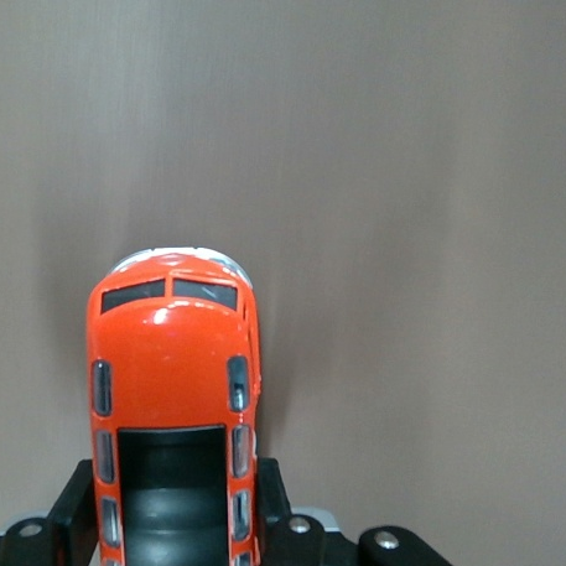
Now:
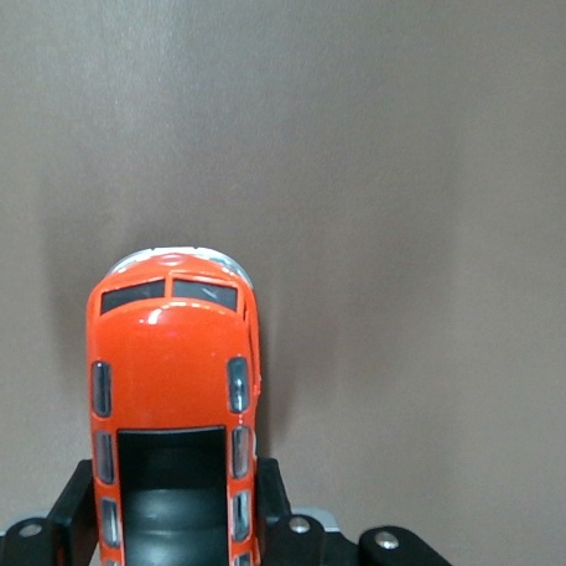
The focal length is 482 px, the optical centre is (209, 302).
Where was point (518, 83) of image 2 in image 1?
[484, 436]
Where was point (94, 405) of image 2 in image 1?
moved
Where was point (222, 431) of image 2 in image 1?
moved
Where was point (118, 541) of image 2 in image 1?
moved
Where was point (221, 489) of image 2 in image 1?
moved
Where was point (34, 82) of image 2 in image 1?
[40, 428]
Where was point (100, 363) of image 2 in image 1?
moved
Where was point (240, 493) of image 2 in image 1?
moved
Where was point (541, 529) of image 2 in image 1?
out of view
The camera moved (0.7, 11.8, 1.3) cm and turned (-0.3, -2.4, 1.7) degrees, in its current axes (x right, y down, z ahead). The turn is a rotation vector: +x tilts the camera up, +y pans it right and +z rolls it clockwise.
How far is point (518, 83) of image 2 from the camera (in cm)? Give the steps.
Same point in image 1: (484, 436)
Lens distortion: small
Corrected for the turn = (484, 436) rotated by (0.3, 2.4, -1.7) degrees = (515, 428)
Shift in y = 428 - 83 = 345 px
Pixels from centre = 428 - 302 = 126 px
Depth = (focal length * move down - pixels from centre * move ahead) / shift = (482 * 11.8 - 126 * 1.3) / 345 = (5687.6 - 163.8) / 345 = 5523.8 / 345 = 16.0 cm
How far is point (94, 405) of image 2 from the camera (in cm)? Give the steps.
Same point in image 1: it moved, so can't triangulate
Depth by eye ~ 12.2 cm
